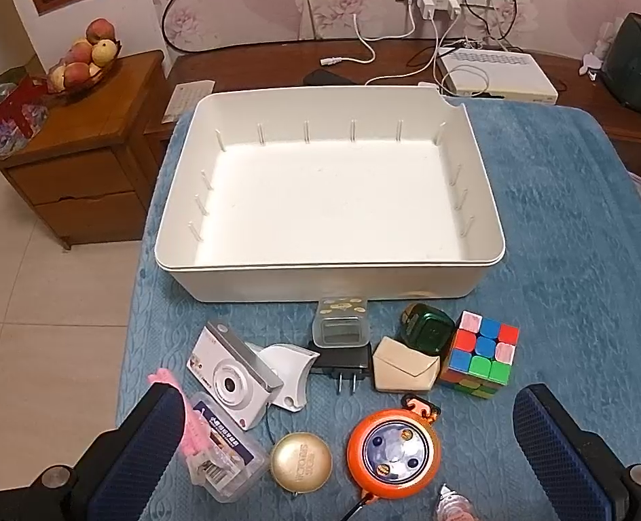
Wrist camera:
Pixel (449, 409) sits 35.8cm from the camera.
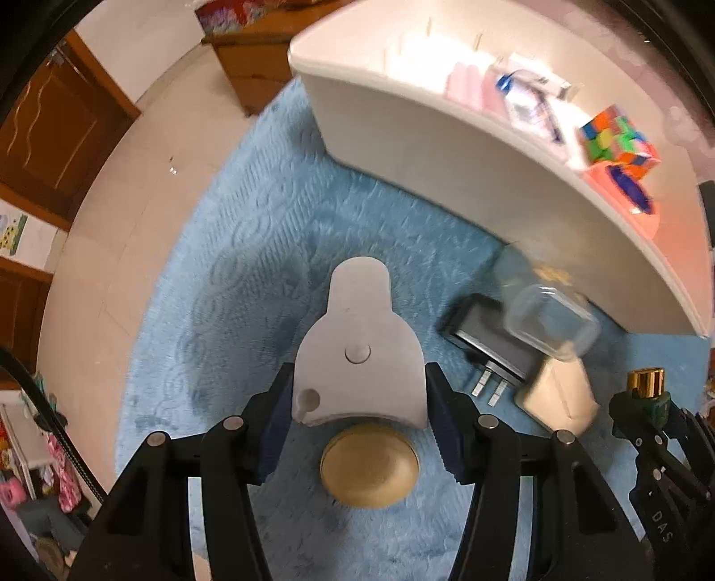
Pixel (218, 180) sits 18.6cm from the camera.
